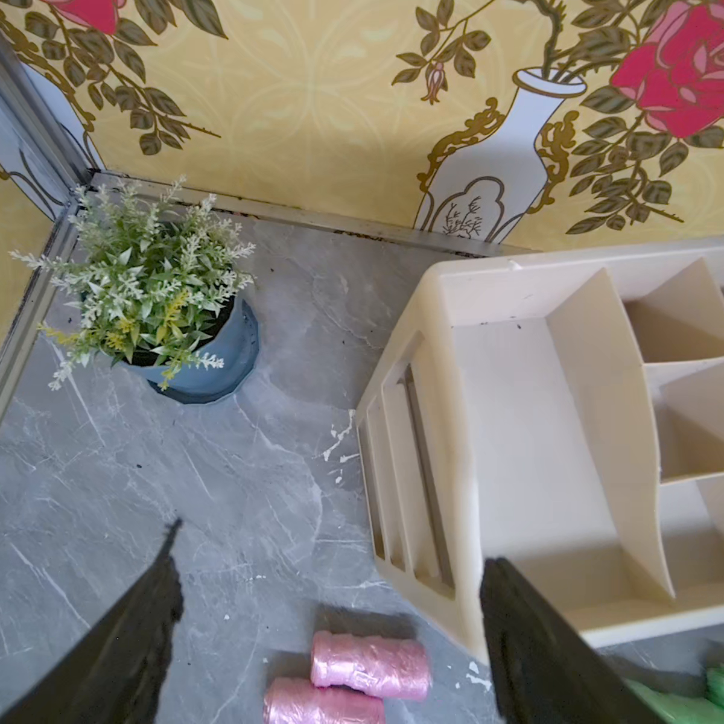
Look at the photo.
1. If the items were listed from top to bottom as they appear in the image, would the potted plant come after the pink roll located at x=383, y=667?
No
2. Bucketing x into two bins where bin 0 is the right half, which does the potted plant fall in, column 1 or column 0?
Column 1
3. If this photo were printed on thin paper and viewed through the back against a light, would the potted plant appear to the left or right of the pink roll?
Right
